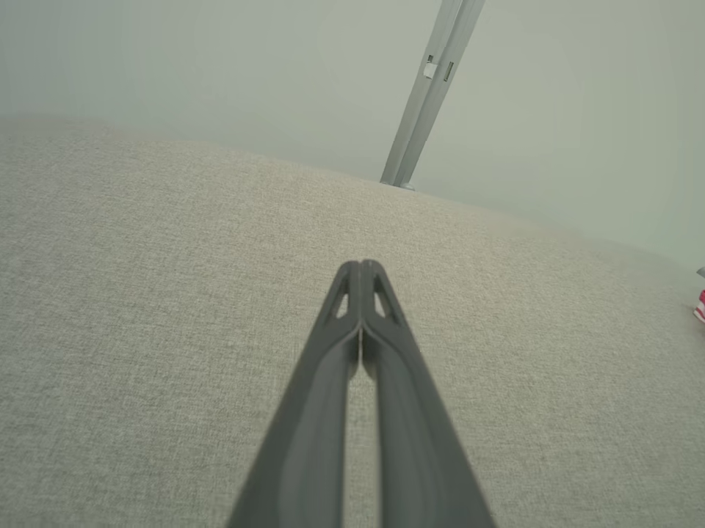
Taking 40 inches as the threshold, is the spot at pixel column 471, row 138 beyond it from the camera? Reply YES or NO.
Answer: NO.
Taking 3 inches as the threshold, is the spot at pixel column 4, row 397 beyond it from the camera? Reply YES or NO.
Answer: YES.
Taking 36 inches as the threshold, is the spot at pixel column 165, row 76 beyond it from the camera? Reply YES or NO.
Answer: NO.
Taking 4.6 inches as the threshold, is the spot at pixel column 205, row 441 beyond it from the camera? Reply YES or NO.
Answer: YES.
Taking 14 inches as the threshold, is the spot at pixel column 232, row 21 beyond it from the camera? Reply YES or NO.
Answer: YES.
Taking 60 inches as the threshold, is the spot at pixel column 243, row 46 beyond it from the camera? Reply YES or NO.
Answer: NO.
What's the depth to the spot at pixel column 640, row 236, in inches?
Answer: The depth is 37.1 inches.
